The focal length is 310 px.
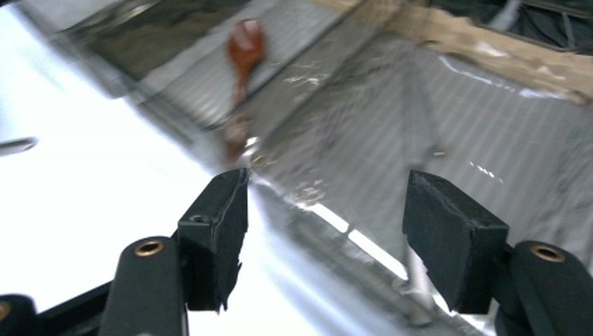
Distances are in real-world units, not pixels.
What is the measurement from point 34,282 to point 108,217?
63mm

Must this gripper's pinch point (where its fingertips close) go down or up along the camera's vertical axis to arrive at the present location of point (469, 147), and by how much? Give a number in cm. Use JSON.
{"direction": "up", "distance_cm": 2.3}

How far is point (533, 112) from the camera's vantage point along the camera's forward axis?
0.259m

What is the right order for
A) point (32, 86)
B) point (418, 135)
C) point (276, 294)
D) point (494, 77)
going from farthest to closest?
1. point (32, 86)
2. point (494, 77)
3. point (418, 135)
4. point (276, 294)

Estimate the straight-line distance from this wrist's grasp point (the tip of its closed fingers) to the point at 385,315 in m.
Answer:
0.119

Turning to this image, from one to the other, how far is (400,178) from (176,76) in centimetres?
24.4

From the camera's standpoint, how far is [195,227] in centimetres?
6.7

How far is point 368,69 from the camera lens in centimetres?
29.1

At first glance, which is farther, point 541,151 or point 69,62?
point 69,62

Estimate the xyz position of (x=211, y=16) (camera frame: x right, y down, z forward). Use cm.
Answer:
(-10.1, -18.3, 36.5)

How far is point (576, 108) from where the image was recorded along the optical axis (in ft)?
0.841

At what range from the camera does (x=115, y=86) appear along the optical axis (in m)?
0.319

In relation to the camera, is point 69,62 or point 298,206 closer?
point 298,206

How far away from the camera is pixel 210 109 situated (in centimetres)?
28.7

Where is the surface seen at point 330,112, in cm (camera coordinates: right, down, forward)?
(3.0, -4.8, 26.7)

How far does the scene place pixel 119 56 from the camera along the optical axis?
34.4 centimetres

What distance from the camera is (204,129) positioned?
0.274 meters

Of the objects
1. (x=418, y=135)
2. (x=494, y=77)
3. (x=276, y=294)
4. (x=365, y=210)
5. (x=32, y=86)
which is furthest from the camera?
(x=32, y=86)

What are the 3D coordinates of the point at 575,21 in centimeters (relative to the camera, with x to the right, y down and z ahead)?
(27.8, -14.5, 30.2)

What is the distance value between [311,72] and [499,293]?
0.644ft

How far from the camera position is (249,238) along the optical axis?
22.0cm

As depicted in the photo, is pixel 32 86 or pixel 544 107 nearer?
pixel 544 107

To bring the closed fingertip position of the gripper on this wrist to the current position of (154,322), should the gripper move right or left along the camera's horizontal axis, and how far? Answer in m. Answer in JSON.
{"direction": "left", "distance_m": 0.031}

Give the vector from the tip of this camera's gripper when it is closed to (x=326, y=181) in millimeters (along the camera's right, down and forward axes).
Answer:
(15, 4, 125)

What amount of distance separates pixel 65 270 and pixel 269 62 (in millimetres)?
250

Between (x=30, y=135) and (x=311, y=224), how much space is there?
0.293m

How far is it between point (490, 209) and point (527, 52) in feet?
0.537
